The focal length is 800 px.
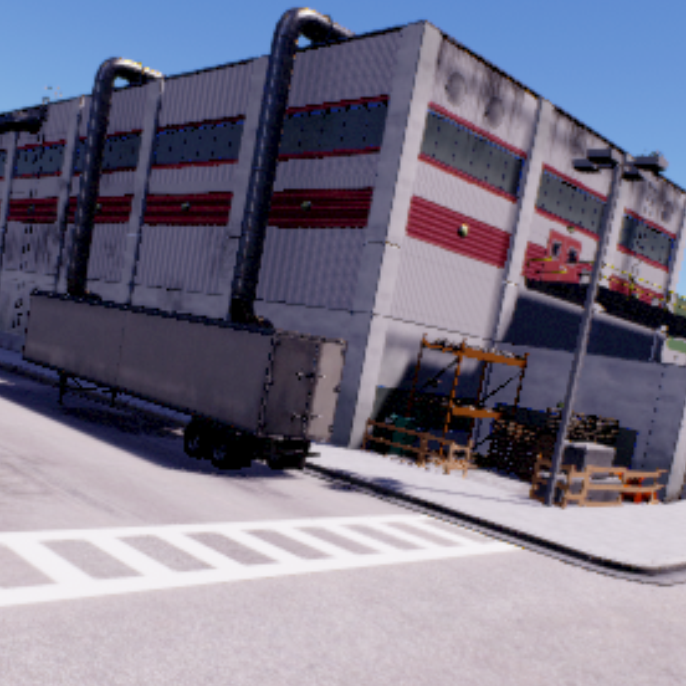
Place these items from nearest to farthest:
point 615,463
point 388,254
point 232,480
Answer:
1. point 232,480
2. point 388,254
3. point 615,463

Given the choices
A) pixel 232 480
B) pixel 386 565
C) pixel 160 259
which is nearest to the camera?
pixel 386 565

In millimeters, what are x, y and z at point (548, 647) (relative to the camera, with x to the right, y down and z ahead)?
(2968, 4478, 11586)

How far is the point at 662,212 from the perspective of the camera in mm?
44715

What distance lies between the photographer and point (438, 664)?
33.0ft

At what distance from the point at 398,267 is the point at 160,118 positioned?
17.0 meters

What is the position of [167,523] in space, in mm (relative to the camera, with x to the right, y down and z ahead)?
(-3329, 3415, 14512)

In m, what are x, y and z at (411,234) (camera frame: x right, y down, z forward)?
(2.37, -3.84, 29.96)

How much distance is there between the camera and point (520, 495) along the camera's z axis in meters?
24.7

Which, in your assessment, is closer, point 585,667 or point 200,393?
point 585,667

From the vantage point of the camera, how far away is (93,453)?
65.9 feet

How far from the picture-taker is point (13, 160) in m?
50.3

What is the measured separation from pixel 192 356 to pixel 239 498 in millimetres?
6107

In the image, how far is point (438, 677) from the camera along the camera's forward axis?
963 cm

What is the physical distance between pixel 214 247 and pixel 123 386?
11.7 m

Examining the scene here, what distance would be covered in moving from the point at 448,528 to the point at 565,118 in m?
23.4

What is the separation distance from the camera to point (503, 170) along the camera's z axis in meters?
33.9

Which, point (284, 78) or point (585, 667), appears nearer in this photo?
point (585, 667)

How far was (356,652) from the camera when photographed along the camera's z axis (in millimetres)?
9905

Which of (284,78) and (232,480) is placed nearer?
(232,480)

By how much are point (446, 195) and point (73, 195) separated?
77.7 ft

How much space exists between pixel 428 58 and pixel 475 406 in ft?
42.8

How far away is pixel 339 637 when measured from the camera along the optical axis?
33.8 feet
